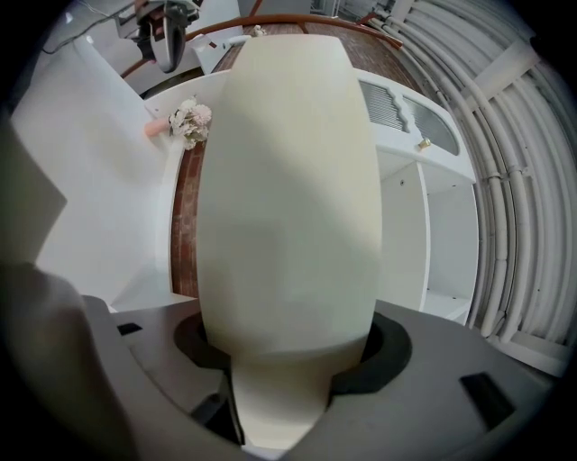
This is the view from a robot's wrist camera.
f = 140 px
Is the spot at (297,252) or the spot at (411,275) the nearer one? Answer: spot at (297,252)
How far does the camera sit from the spot at (184,154) in centimeters? Digits only. Answer: 53.1
Which of the two, the spot at (412,175) or the spot at (168,268), is further from the camera? Answer: spot at (168,268)
